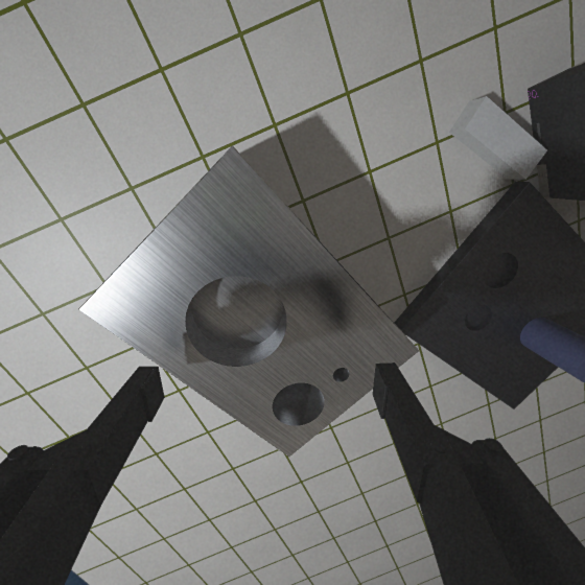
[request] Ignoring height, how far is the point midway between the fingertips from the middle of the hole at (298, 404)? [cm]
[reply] Approx. 4 cm.
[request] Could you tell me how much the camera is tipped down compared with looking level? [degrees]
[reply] Approx. 68°.
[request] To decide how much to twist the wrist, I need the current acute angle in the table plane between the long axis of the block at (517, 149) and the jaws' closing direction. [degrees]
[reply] Approx. 31°.
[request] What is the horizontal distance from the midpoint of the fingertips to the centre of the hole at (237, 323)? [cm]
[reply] Approx. 2 cm.
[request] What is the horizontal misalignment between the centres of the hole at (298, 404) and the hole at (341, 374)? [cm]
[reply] Approx. 3 cm.
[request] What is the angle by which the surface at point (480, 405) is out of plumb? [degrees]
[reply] Approx. 90°.
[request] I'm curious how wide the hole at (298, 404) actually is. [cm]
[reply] Approx. 3 cm.
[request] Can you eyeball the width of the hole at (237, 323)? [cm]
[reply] Approx. 5 cm.
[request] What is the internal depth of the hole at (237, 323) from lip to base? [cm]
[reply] Approx. 2 cm.
